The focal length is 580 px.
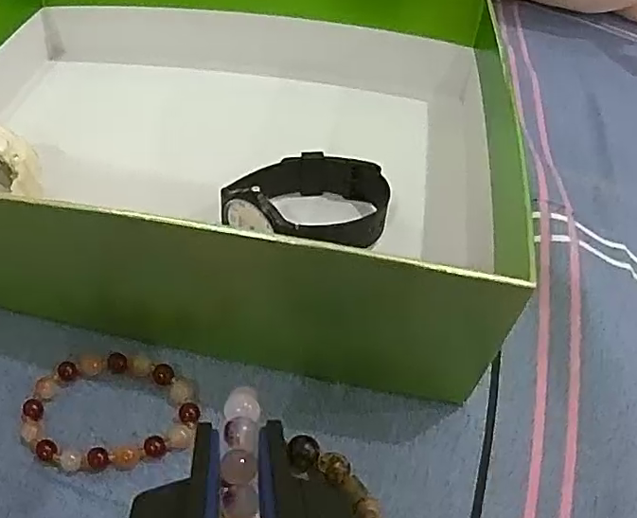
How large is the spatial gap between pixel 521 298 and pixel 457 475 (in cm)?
7.3

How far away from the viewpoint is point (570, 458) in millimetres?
199

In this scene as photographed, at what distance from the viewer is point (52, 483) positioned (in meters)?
0.18

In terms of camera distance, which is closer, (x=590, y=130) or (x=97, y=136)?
(x=97, y=136)

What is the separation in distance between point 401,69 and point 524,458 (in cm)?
22.3

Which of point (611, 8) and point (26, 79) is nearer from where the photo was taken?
point (26, 79)

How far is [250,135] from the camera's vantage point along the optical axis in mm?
301

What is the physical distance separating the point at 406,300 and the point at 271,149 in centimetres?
15.1

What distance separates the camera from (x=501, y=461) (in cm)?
19.8

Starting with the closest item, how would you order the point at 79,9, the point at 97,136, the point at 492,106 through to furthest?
1. the point at 492,106
2. the point at 97,136
3. the point at 79,9

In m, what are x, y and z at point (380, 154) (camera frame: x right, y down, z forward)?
(0.033, -0.054, 0.298)

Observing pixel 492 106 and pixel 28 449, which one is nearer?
pixel 28 449

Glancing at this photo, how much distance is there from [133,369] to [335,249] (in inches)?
3.86

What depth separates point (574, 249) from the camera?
0.862 ft

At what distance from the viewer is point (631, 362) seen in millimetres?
229

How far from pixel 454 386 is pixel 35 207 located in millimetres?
154

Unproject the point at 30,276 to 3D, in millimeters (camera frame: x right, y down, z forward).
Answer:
(-105, 6, 196)

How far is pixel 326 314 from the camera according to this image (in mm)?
182

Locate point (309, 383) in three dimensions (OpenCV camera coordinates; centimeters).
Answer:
(-0.3, 4.6, 21.3)

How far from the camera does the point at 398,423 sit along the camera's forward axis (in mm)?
205

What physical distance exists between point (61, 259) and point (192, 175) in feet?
0.35

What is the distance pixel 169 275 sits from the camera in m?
0.18

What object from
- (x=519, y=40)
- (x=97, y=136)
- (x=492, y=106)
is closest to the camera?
(x=492, y=106)
